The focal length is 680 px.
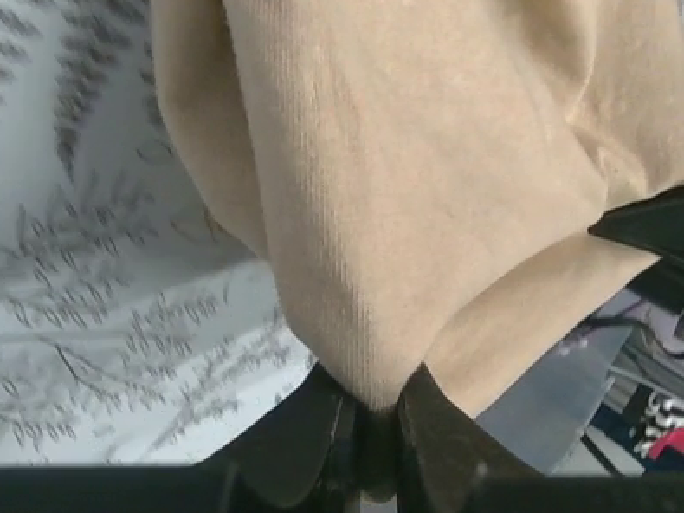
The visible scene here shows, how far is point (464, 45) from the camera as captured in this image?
183 millimetres

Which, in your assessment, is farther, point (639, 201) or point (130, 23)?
point (639, 201)

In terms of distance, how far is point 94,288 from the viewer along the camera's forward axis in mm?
163

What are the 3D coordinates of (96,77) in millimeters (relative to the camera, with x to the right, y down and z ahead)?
(-48, -35, 136)

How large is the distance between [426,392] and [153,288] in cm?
9.7

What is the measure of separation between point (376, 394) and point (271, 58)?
0.191ft

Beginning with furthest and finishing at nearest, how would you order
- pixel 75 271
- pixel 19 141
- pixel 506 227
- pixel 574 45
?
pixel 574 45 → pixel 506 227 → pixel 75 271 → pixel 19 141

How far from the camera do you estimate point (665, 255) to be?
27.0 centimetres

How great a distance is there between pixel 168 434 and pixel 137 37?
0.128 m

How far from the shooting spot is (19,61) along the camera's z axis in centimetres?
12.3

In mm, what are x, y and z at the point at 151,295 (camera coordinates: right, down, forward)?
(-49, 10, 178)

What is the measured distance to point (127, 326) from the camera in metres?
0.178

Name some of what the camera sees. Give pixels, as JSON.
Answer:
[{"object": "tan cloth", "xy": [411, 103]}]

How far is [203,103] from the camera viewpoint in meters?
0.140

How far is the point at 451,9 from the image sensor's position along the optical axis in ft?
0.590

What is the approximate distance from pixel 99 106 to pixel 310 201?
0.173 feet

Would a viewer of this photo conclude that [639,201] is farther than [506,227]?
Yes

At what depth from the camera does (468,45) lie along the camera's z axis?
0.184m
